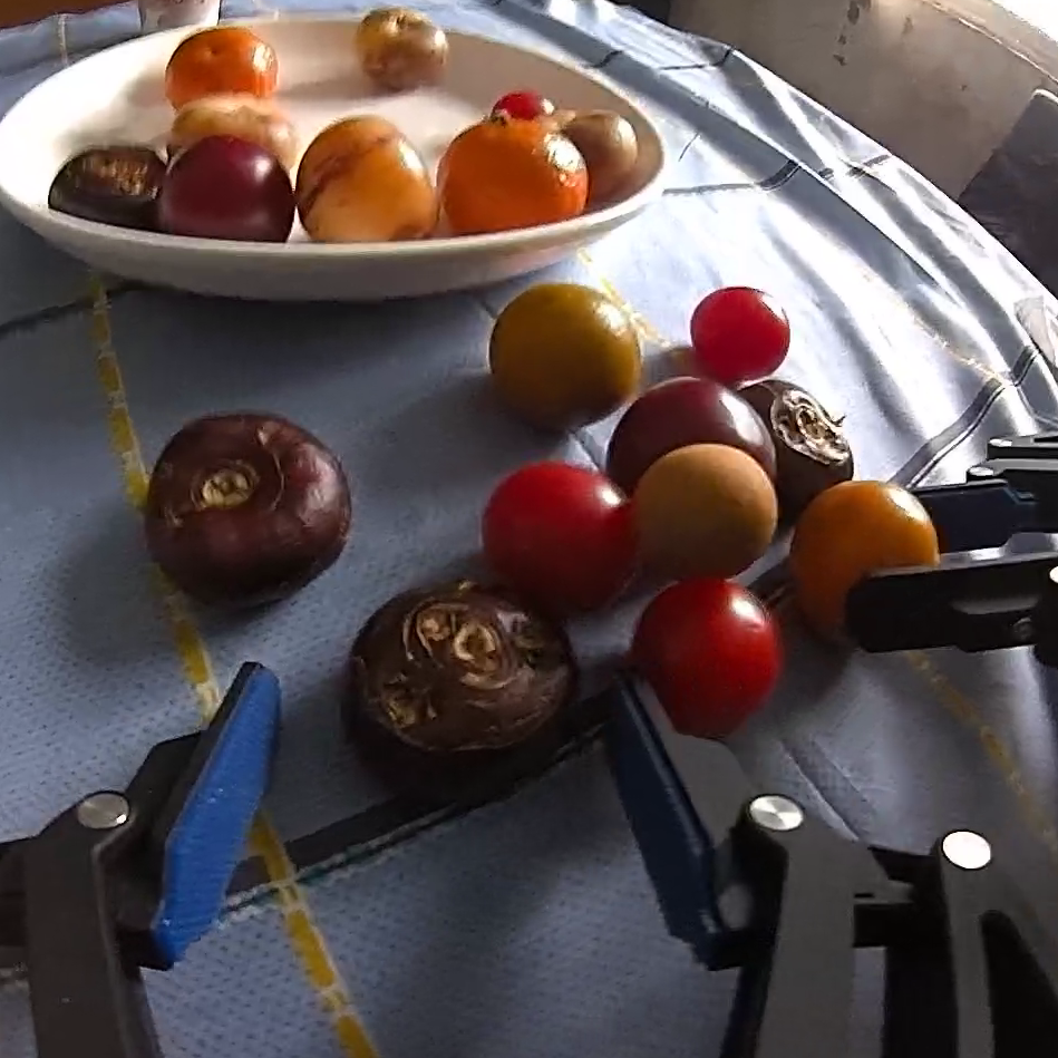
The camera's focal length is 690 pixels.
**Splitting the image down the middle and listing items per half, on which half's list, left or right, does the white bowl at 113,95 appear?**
left

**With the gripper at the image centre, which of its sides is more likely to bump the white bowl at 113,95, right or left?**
left

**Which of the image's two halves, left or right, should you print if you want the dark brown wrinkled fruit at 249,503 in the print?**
left

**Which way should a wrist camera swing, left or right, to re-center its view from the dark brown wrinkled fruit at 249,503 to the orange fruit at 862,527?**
right

